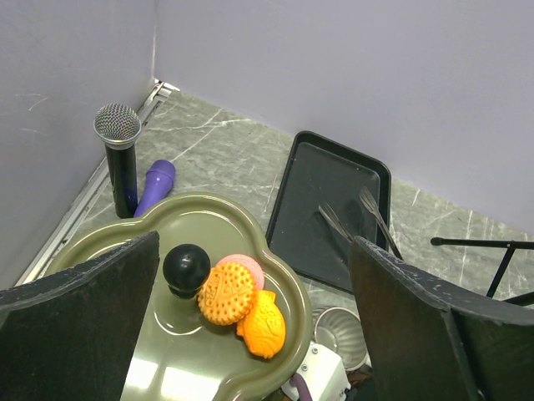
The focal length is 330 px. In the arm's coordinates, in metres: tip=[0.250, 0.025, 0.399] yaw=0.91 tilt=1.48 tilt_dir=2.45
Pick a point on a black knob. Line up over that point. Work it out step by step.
Black knob: at (186, 265)
Where the gripper would land: (210, 311)
Offset right in the picture ≈ -0.025 m
Offset up in the picture ≈ 0.010 m
Picture right, in the arm's axes = (cos(yaw), sin(yaw)) = (cos(0.91), sin(0.91)) = (0.614, 0.790)
Picture up, in the arm's axes = (-sin(yaw), cos(yaw)) = (-0.790, 0.614)
Move = offset right · picture right + offset up · picture up = -0.025 · (0.614, 0.790) + 0.010 · (-0.790, 0.614) = (-0.023, -0.014) m
New position = tip + move = (0.250, 0.025) + (-0.023, -0.014) = (0.227, 0.011) m
Length of the move = √((-0.023)² + (-0.014)²) = 0.027 m
Lined up already (within 0.02 m)? 0.027 ≥ 0.02, so no
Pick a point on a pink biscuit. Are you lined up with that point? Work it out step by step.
Pink biscuit: at (253, 266)
Where the gripper would land: (210, 311)
Offset right in the picture ≈ 0.033 m
Offset up in the picture ≈ 0.041 m
Picture right, in the arm's axes = (cos(yaw), sin(yaw)) = (cos(0.91), sin(0.91)) = (0.614, 0.790)
Picture up, in the arm's axes = (-sin(yaw), cos(yaw)) = (-0.790, 0.614)
Move = offset right · picture right + offset up · picture up = 0.033 · (0.614, 0.790) + 0.041 · (-0.790, 0.614) = (-0.012, 0.051) m
New position = tip + move = (0.250, 0.025) + (-0.012, 0.051) = (0.238, 0.076) m
Length of the move = √((-0.012)² + 0.051²) = 0.052 m
Lined up (within 0.02 m)? 0.052 ≥ 0.02, so no
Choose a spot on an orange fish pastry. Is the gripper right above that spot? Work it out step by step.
Orange fish pastry: at (262, 329)
Where the gripper would land: (210, 311)
Offset right in the picture ≈ 0.040 m
Offset up in the picture ≈ -0.011 m
Picture right, in the arm's axes = (cos(yaw), sin(yaw)) = (cos(0.91), sin(0.91)) = (0.614, 0.790)
Picture up, in the arm's axes = (-sin(yaw), cos(yaw)) = (-0.790, 0.614)
Move = offset right · picture right + offset up · picture up = 0.040 · (0.614, 0.790) + (-0.011) · (-0.790, 0.614) = (0.033, 0.025) m
New position = tip + move = (0.250, 0.025) + (0.033, 0.025) = (0.283, 0.050) m
Length of the move = √(0.033² + 0.025²) = 0.041 m
Lined up (within 0.02 m)? 0.041 ≥ 0.02, so no
